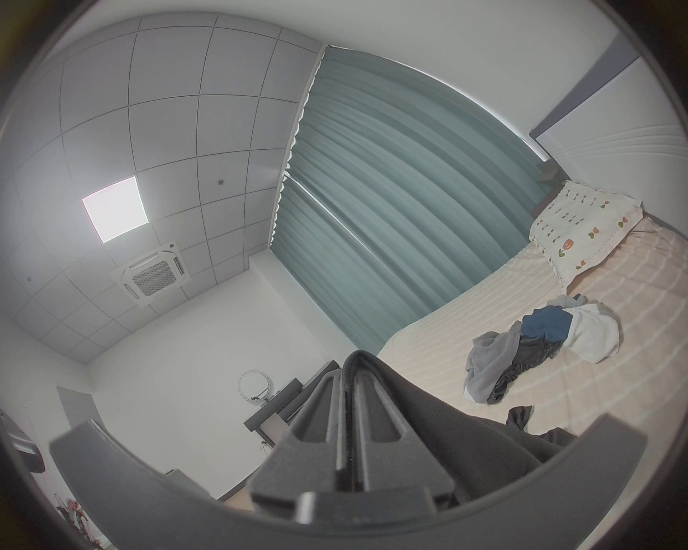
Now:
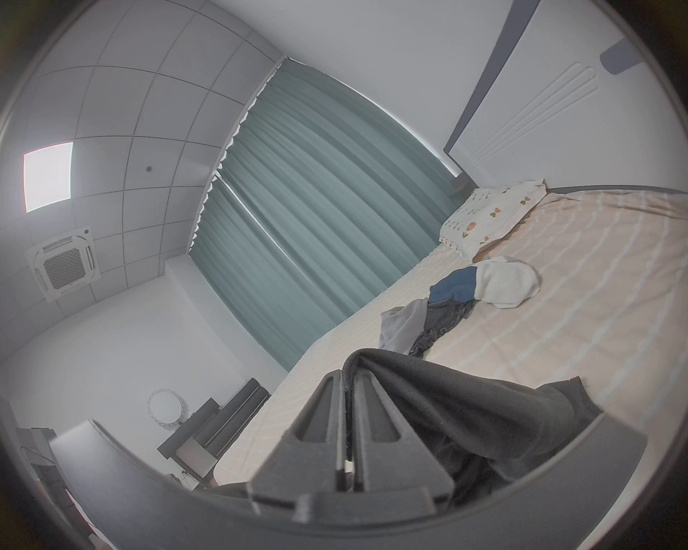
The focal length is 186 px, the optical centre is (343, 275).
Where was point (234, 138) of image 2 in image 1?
[296, 137]
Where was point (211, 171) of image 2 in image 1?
[280, 172]
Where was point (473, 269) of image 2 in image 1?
[568, 316]
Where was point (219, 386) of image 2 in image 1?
[303, 367]
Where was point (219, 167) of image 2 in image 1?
[287, 166]
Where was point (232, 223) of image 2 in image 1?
[308, 219]
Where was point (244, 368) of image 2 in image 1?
[326, 351]
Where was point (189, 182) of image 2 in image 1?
[261, 186]
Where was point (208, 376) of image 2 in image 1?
[293, 357]
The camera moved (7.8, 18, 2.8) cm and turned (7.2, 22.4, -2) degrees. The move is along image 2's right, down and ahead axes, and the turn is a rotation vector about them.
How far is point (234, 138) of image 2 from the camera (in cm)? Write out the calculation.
Match in image 1: (296, 137)
Lens distortion: too large to triangulate
Depth ≈ 176.8 cm
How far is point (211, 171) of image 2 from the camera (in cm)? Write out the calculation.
Match in image 1: (280, 172)
Lens distortion: too large to triangulate
Depth ≈ 196.4 cm
